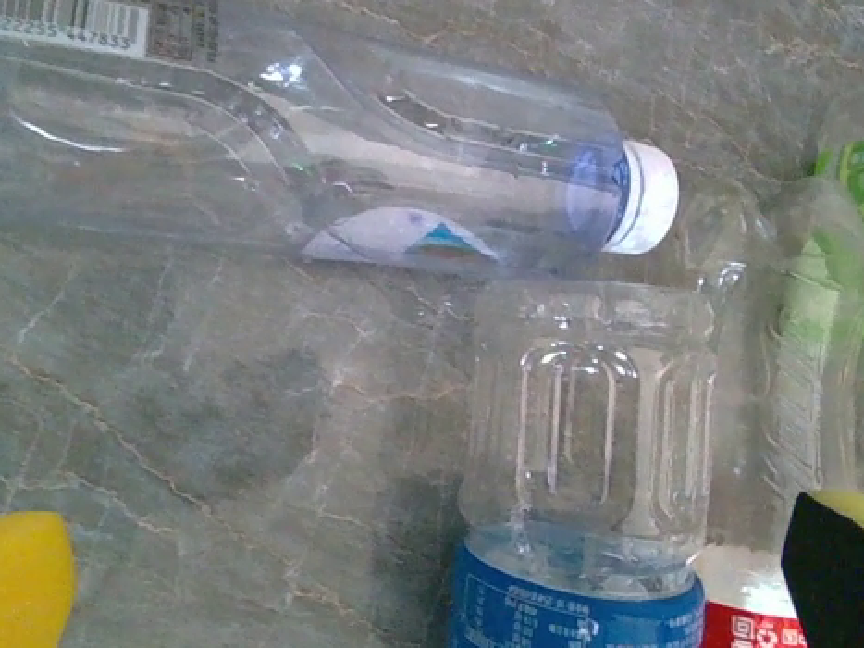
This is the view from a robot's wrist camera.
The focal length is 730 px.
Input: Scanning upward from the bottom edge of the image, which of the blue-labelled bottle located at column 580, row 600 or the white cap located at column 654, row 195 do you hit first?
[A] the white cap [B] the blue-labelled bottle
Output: [B]
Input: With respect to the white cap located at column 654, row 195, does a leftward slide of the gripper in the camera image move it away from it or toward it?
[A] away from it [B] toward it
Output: [A]
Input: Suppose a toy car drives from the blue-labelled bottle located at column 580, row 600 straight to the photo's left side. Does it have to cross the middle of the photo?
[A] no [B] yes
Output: [B]
